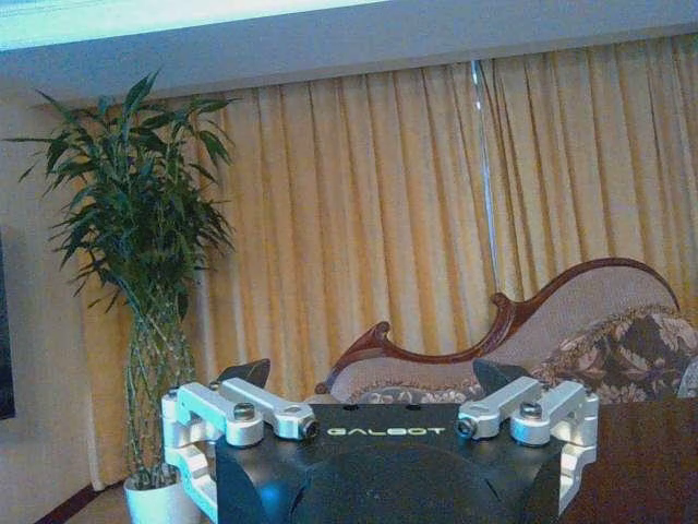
The camera sees point (231, 105) at a depth of 259 cm.
Point (345, 386) appears at a camera distance of 193 cm.
The direct distance between point (641, 198) and point (161, 93) works out to 290 cm.
In camera coordinates, point (540, 56) has a depth of 261 cm.
Point (593, 215) sits 256 cm from the camera.
Point (345, 336) is at a depth of 256 cm.
